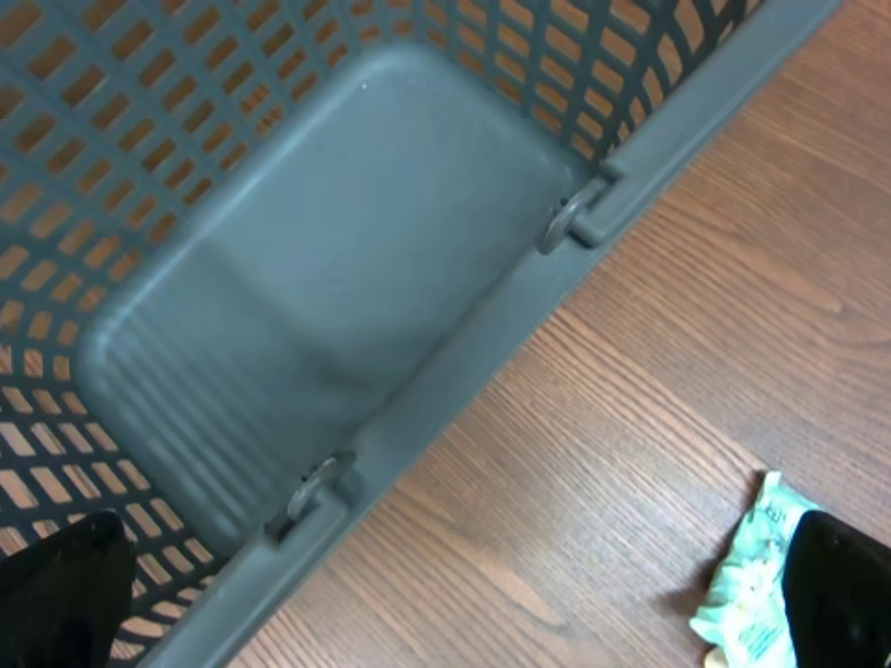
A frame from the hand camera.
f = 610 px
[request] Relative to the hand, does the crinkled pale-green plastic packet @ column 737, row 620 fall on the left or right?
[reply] right
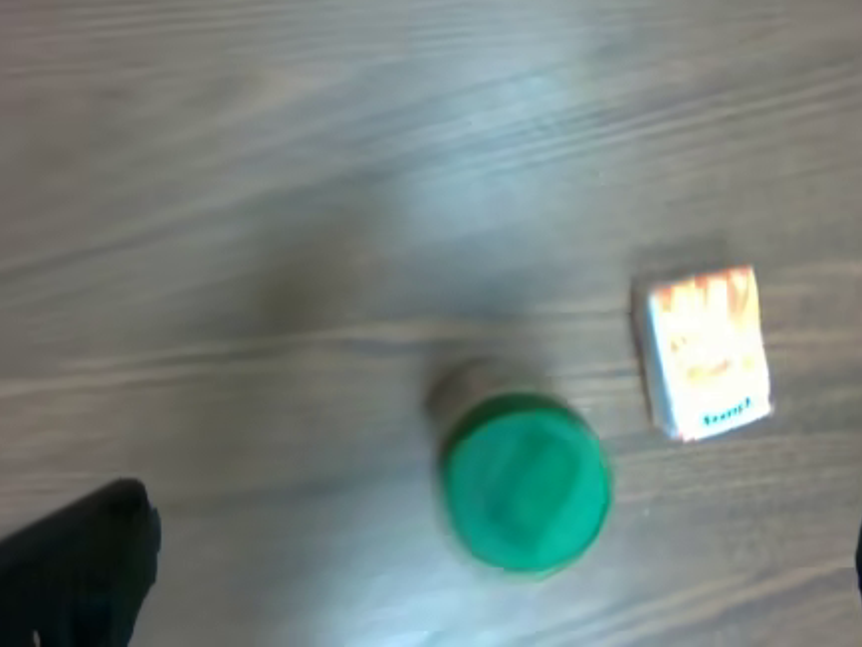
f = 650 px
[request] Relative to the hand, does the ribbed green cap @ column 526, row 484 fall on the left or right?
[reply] right
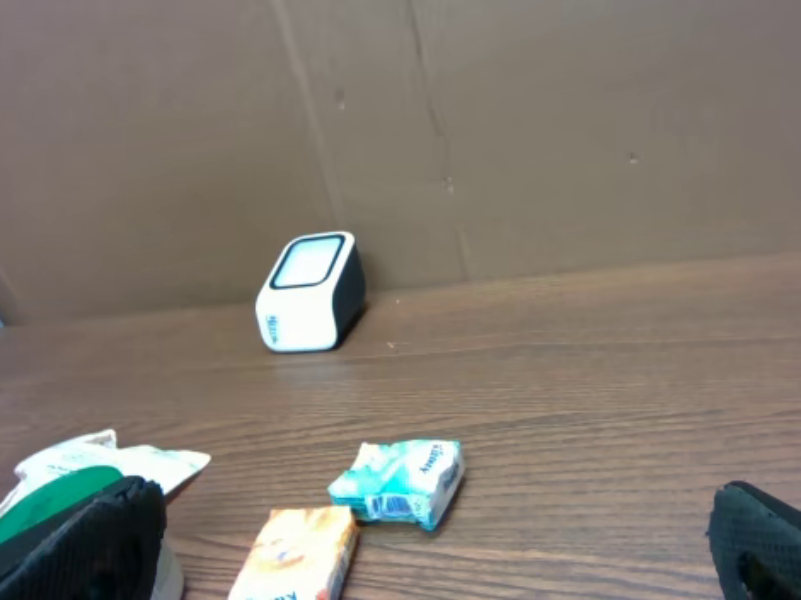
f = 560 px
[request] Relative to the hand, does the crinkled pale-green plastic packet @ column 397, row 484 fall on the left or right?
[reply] left
